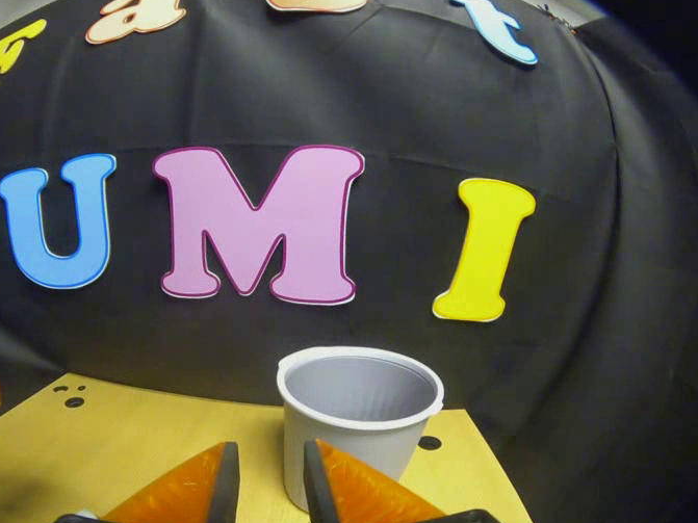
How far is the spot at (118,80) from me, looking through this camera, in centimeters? About 42.4 cm.
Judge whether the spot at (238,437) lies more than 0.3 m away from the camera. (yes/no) yes
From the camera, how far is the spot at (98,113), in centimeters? Maybe 44.1 cm.
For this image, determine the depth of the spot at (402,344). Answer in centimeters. Its depth is about 65.0 cm.
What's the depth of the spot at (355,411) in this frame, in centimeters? Estimated at 52.9 cm.
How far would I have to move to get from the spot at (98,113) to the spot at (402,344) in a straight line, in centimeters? Around 79.2 cm.
